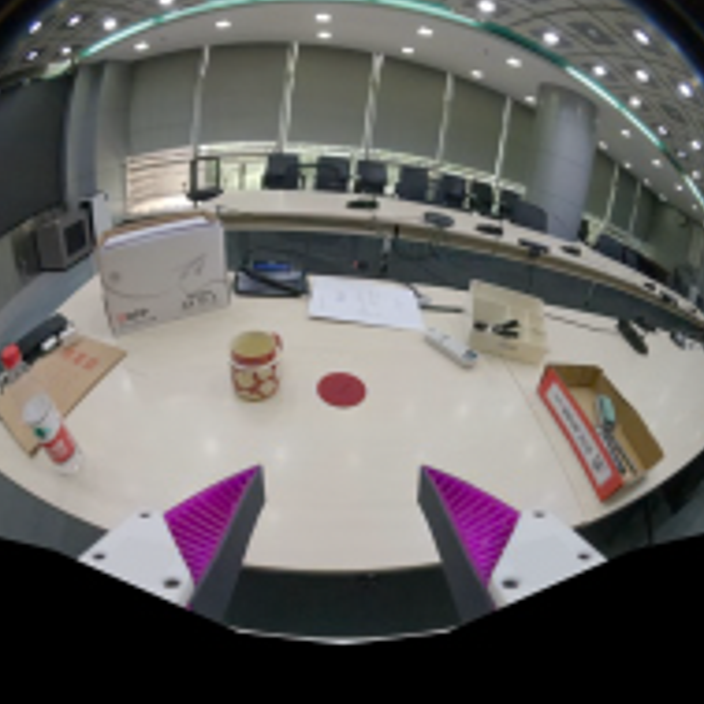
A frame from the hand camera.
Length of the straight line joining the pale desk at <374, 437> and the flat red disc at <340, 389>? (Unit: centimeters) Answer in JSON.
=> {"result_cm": 12}
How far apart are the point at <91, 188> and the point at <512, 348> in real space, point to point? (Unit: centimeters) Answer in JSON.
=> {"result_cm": 497}
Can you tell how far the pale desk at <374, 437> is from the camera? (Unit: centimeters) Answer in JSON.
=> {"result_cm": 51}
